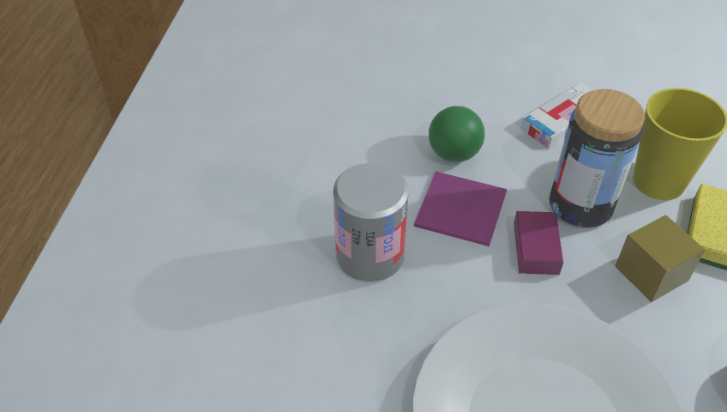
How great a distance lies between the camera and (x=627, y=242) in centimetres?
79.0

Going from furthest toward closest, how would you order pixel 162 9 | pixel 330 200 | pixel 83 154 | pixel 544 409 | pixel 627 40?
pixel 83 154 > pixel 162 9 > pixel 627 40 > pixel 330 200 > pixel 544 409

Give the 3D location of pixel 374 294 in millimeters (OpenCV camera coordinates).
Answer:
(11, 92, 800)

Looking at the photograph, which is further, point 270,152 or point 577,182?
point 270,152

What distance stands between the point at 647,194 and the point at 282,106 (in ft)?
1.515

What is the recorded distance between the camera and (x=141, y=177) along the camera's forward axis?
0.913 meters

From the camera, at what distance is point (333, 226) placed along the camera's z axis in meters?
0.863

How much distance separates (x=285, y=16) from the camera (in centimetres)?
113.1

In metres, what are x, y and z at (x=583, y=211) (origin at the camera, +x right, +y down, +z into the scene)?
(0.239, 0.006, 0.835)

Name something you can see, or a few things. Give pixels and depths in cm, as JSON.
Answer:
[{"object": "jar", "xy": [596, 157], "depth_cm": 77.6}, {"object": "block", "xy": [537, 243], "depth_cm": 81.5}]

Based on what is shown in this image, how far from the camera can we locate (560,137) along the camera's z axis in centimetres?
94.5

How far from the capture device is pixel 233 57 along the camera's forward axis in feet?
3.501

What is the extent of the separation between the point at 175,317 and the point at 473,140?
38.5 cm

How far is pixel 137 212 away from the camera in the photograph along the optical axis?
2.876 feet

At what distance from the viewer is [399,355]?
752 millimetres

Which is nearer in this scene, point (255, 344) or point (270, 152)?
point (255, 344)

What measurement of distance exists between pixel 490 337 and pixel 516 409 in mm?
74

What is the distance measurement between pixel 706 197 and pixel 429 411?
0.412m
